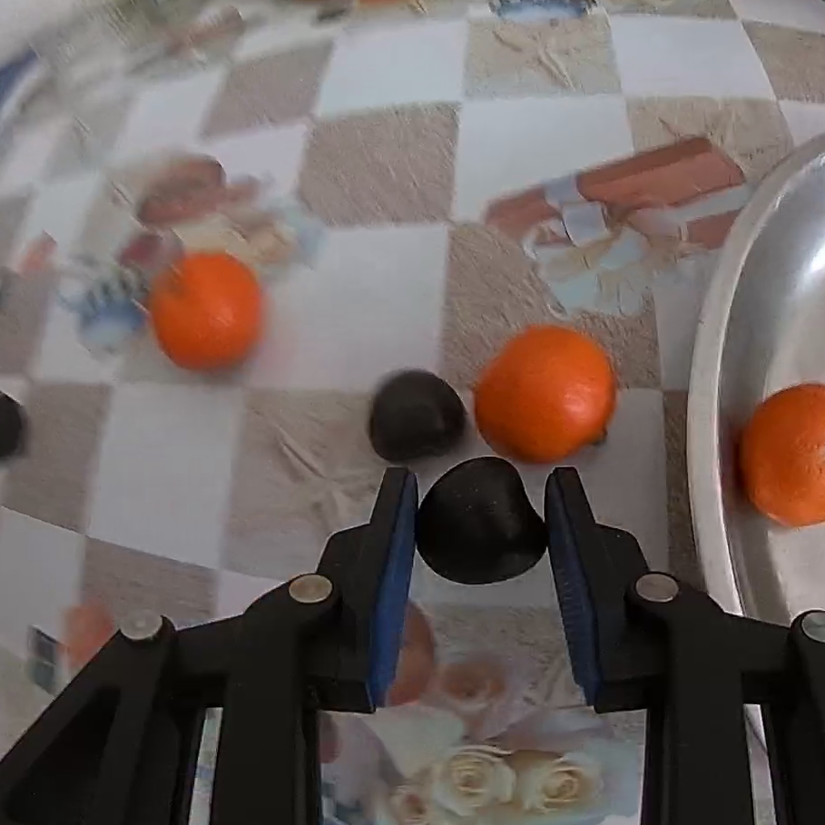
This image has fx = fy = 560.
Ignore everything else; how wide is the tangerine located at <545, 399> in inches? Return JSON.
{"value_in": 1.3}
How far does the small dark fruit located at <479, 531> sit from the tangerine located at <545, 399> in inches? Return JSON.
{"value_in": 1.3}
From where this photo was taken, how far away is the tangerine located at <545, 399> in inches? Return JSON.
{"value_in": 5.0}
